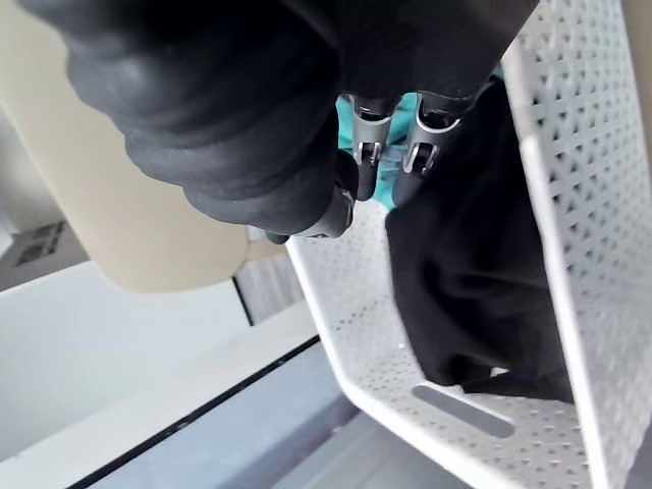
Query: I want to know how far the point at column 518, row 409 is from the camera.
[a] 0.479 m
[b] 0.328 m
[c] 0.225 m
[d] 0.154 m
Result: c
Query: For the point at column 223, row 418 and the point at column 417, row 245, whose distance to the camera is larger?
[a] the point at column 417, row 245
[b] the point at column 223, row 418
Result: b
Query: Need depth of the point at column 394, row 279 from the camera.
[a] 0.245 m
[b] 0.516 m
Result: a
Query: What depth would a depth sensor at the camera report for the point at column 620, row 448?
[a] 0.237 m
[b] 0.138 m
Result: b
Query: Which one's nearer, the point at column 321, row 310 or the point at column 408, row 313?
[a] the point at column 408, row 313
[b] the point at column 321, row 310
Result: a
Query: Based on this photo, what's the distance between the point at column 321, row 310 and the point at column 408, row 313?
[a] 0.062 m
[b] 0.186 m
[c] 0.107 m
[d] 0.322 m
Result: c
